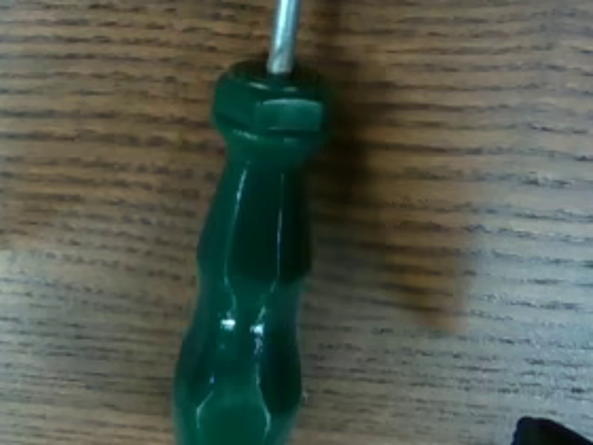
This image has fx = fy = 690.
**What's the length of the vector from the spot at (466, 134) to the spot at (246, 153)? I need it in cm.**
About 3 cm

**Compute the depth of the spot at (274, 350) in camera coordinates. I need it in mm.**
About 97 mm

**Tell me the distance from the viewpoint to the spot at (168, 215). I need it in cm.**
About 10 cm

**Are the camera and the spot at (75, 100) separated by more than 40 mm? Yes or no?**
Yes

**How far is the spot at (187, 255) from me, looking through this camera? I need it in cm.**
About 11 cm

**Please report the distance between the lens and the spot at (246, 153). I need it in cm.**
About 9 cm

